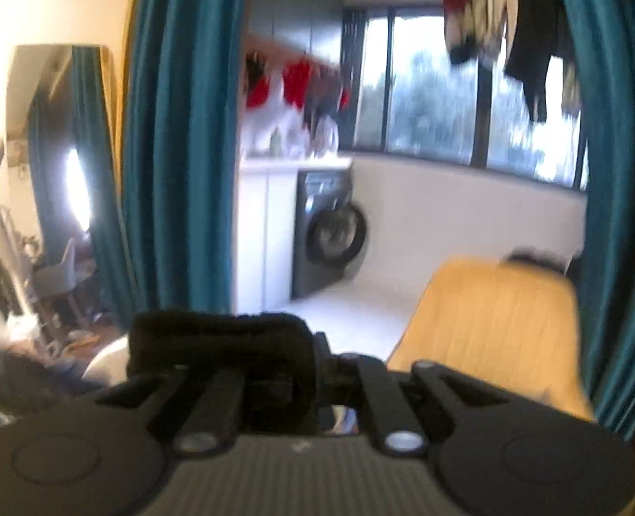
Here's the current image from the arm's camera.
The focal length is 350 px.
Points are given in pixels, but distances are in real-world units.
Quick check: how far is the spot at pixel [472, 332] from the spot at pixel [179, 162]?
About 1.20 metres, straight-line.
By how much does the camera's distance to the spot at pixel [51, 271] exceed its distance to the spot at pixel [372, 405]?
Around 2.02 metres, I think.
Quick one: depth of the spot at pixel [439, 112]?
The spot at pixel [439, 112] sits about 2.23 metres away.
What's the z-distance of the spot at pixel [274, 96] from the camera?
Approximately 2.13 metres.
